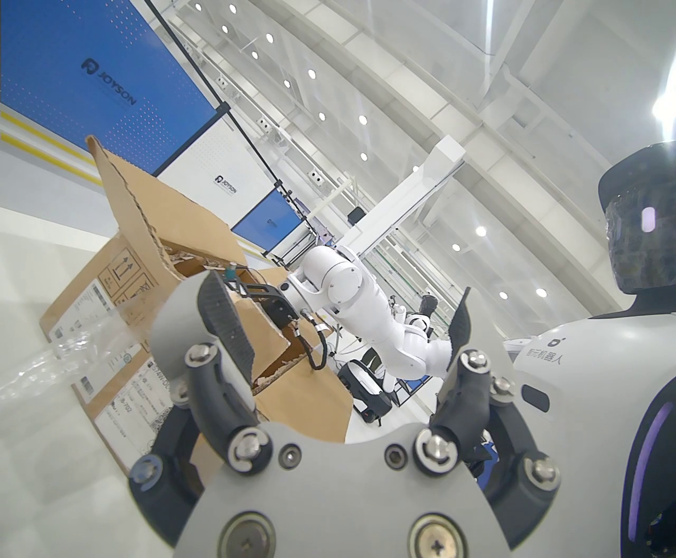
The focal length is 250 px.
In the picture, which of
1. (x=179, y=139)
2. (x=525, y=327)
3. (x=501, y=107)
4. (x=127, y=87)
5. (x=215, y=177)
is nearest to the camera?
(x=127, y=87)

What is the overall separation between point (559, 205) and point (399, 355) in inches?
217.27

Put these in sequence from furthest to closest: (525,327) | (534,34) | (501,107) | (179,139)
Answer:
(525,327), (501,107), (534,34), (179,139)

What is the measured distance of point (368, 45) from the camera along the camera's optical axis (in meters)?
4.832

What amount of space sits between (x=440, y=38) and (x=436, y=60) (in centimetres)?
35.2

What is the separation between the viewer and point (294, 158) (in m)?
7.347

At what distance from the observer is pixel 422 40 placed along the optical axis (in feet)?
13.855

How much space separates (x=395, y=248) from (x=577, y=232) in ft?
13.324

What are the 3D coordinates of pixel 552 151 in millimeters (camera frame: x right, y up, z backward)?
(3599, 2212, -4131)

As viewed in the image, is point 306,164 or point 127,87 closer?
point 127,87

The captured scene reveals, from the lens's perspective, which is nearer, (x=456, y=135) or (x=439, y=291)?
(x=456, y=135)

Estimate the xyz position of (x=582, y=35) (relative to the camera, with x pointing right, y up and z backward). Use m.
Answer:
(3.109, 3.185, -2.760)

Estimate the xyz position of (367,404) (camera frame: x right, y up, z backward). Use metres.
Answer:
(0.277, -1.401, -2.818)

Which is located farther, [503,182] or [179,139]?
[503,182]

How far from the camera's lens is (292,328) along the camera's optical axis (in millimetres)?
439

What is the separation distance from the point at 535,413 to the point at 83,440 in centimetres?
53.1

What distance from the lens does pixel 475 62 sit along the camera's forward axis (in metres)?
3.885

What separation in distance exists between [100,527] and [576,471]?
468 mm

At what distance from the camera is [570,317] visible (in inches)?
210.14

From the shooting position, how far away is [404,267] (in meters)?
7.367

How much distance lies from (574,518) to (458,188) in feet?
19.994

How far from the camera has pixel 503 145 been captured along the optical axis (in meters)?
4.461

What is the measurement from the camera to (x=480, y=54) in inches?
147.42
